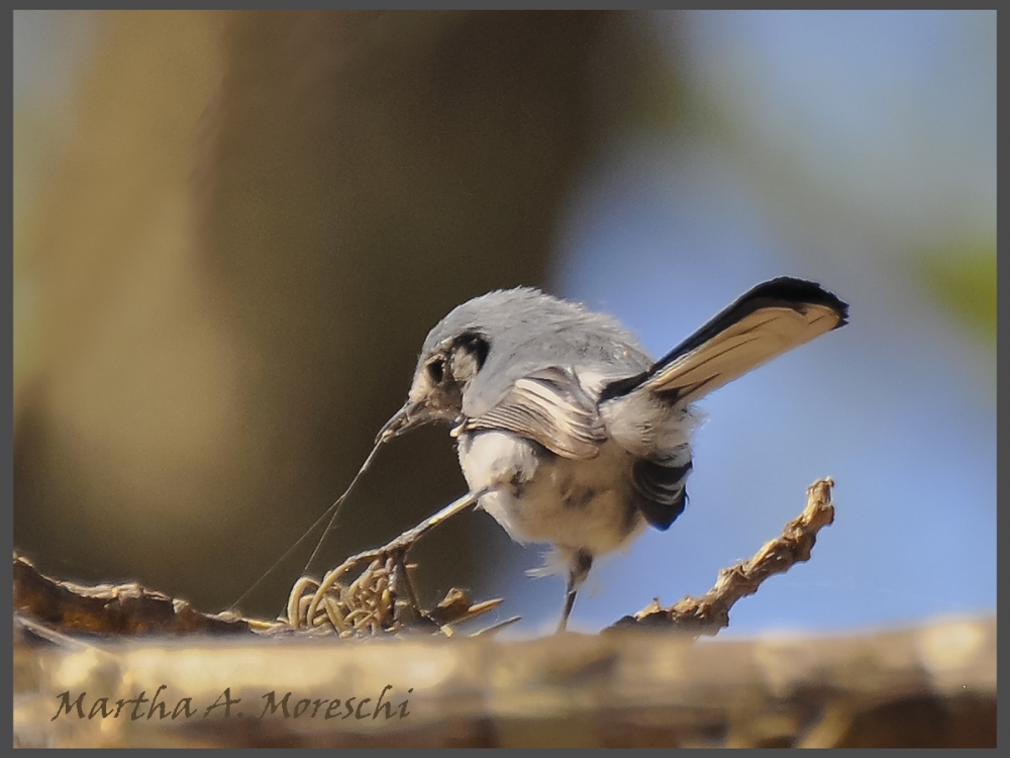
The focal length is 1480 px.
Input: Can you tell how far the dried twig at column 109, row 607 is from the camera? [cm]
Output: That's 27.0 centimetres.
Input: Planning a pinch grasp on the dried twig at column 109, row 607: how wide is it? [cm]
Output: About 0.9 centimetres across.
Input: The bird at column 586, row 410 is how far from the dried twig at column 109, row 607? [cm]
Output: I'd say 9.4 centimetres.
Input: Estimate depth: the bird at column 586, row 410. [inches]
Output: The bird at column 586, row 410 sits about 10.8 inches away.
